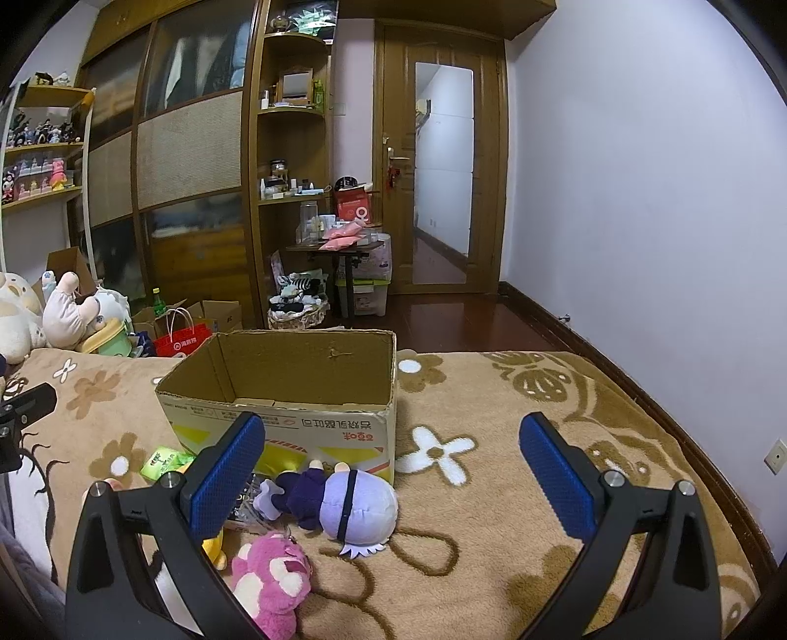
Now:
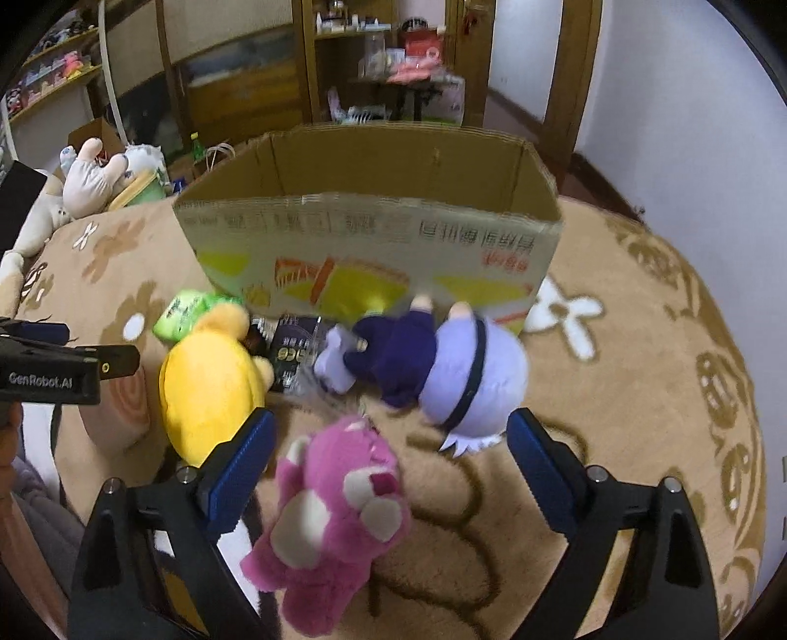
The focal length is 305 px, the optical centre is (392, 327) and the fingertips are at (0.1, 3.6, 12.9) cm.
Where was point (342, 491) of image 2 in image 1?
[269, 571]
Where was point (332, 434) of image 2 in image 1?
[262, 541]
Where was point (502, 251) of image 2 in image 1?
[353, 430]
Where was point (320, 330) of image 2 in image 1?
[255, 482]
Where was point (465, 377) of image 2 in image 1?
[341, 507]
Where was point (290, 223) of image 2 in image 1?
[231, 416]
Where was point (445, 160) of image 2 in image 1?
[338, 355]
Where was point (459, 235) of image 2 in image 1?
[325, 424]
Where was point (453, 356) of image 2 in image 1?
[333, 495]
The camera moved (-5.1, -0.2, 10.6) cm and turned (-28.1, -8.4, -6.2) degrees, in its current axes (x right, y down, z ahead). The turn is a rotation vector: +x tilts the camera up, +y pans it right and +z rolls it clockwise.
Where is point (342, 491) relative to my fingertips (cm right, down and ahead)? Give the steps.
Same point in image 1: (269, 571)
Lens distortion: too large to triangulate
Estimated depth ≈ 11.7 cm
Right of the camera ≈ -2.2 cm
Down from the camera ≈ 7.1 cm
From the fingertips = (right, down, depth) - fingertips = (-2.2, 7.1, 11.7) - (0.1, 3.6, 12.9) = (-2.3, 3.5, -1.2) cm
Between the fingers? no
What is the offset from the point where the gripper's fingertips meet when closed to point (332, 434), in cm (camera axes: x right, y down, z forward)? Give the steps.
Same point in image 1: (262, 541)
Lens distortion: too large to triangulate
Estimated depth ≈ 13.4 cm
Right of the camera ≈ -2.8 cm
Down from the camera ≈ 5.0 cm
From the fingertips = (right, down, depth) - fingertips = (-2.8, 5.0, 13.4) - (0.1, 3.6, 12.9) = (-2.9, 1.4, 0.5) cm
Between the fingers? maybe
